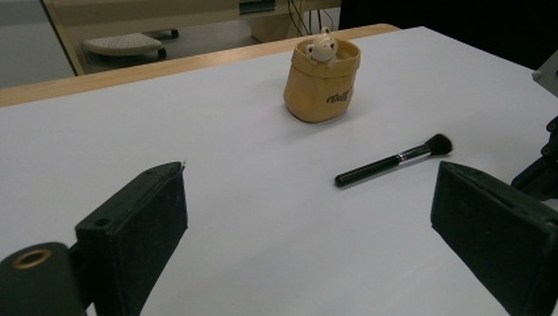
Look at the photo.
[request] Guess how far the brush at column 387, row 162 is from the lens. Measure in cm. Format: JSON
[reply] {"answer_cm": 28.7}
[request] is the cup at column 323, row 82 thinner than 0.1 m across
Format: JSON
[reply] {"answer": true}
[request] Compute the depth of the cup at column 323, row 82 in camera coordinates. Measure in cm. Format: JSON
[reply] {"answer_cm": 31.0}
